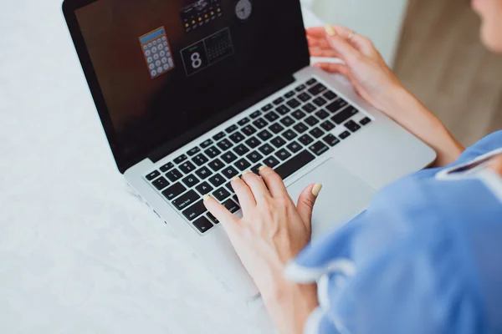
Looking at this photo, what's the depth of the laptop hinge at <218, 118>?
Answer:
41.4 inches
Report the depth value at the laptop keyboard at <257, 149>.
Answer:
40.3 inches
What's the camera's distance to the trackpad at <334, 195>?
Answer:
38.9 inches
how far away is the spot at <382, 169> from the camera in this shot
Answer:
40.2 inches
